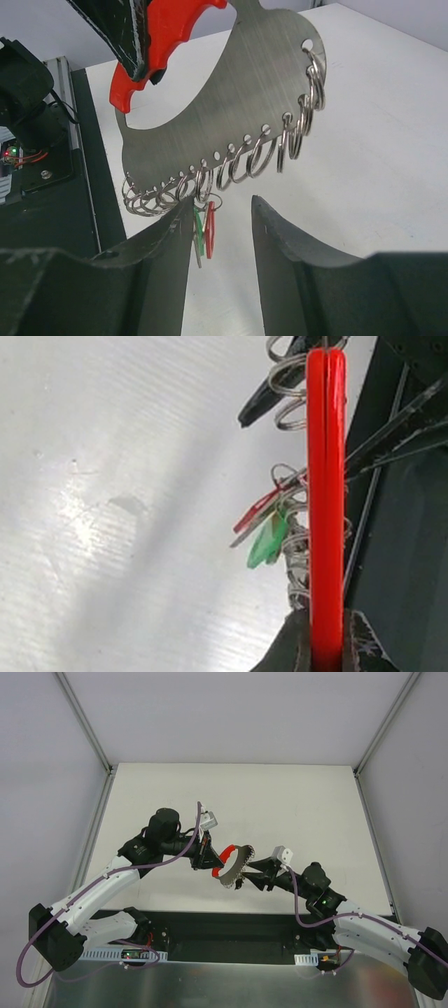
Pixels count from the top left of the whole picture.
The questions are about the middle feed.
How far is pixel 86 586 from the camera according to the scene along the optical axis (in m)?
0.347

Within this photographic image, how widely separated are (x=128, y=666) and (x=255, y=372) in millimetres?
209

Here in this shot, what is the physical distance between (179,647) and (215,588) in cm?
4.1

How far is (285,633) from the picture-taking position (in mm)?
123

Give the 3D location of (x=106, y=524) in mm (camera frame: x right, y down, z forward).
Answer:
(-65, 13, 361)

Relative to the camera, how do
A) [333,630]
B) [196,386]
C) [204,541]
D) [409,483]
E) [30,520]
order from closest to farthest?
[333,630], [30,520], [204,541], [196,386], [409,483]

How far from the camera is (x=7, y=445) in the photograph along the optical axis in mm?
357

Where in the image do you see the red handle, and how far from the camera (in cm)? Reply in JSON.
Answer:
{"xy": [325, 481], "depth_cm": 10.3}

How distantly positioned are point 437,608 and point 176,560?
0.187 m

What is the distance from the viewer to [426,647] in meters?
0.399

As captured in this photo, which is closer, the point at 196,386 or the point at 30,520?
the point at 30,520

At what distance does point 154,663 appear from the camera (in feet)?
1.133

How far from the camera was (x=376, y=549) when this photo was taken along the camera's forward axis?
41.0cm

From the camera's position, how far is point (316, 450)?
0.103m

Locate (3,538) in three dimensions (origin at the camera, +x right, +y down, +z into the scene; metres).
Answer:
(-0.113, 0.019, 0.342)

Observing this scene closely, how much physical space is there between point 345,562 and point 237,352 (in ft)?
0.522

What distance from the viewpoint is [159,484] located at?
0.378 m

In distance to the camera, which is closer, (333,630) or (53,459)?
(333,630)
